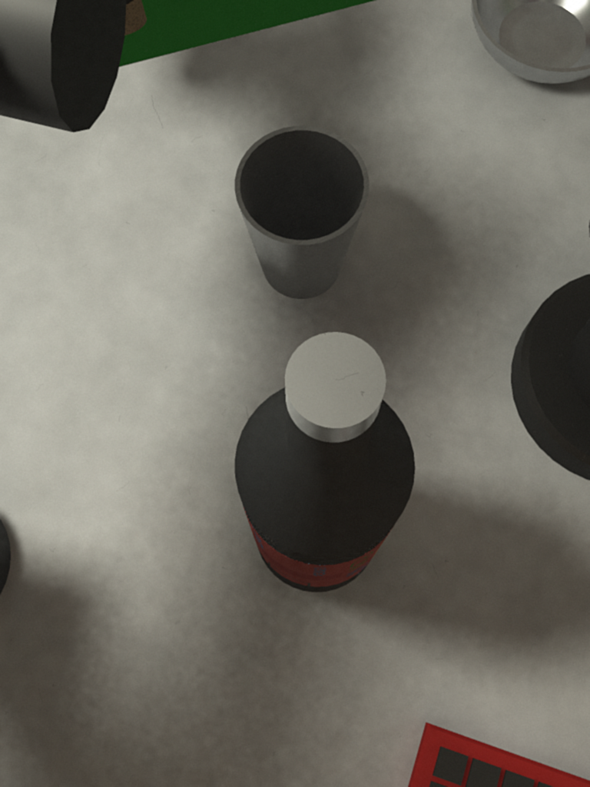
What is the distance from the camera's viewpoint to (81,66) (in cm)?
31.3

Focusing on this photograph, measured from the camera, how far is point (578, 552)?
21.44 inches

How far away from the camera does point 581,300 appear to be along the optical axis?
1.826 feet

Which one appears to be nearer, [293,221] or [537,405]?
[537,405]

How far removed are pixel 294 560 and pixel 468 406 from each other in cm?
21.9

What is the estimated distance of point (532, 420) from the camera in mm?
547

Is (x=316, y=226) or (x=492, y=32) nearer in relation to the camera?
(x=316, y=226)

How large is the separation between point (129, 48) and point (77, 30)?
4.489ft

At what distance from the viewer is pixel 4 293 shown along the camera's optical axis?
0.598 m

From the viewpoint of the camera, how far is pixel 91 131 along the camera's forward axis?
24.98 inches

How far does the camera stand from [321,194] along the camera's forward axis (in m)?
0.567

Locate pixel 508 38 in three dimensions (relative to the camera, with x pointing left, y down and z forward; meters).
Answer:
(-0.157, -0.262, 0.652)

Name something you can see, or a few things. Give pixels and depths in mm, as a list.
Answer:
- cup [301,205]: 583 mm

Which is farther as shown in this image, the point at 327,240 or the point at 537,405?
the point at 537,405

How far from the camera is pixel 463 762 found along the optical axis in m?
0.494

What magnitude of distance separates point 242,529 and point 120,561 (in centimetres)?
7.7

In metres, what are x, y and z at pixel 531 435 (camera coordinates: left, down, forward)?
(-0.150, 0.026, 0.560)

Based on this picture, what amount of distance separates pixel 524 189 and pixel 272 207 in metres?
0.183
